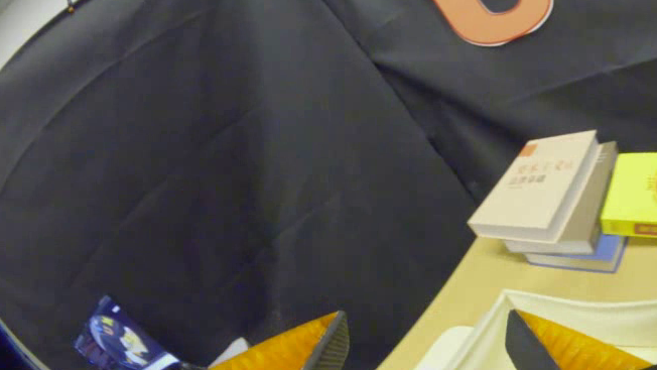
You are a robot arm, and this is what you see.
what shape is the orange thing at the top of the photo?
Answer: the part in view is a curved u shape with a rounded bottom.
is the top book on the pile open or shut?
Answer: shut
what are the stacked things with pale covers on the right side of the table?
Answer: a stack of books
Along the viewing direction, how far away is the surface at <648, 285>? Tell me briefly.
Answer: Somewhere near 0.245 m.
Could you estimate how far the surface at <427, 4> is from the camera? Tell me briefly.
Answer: About 0.713 m from the camera.
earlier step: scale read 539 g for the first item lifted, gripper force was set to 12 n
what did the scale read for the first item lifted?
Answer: the scale read 539 g for the first item.
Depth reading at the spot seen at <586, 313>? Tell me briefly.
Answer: Depth: 0.197 m.
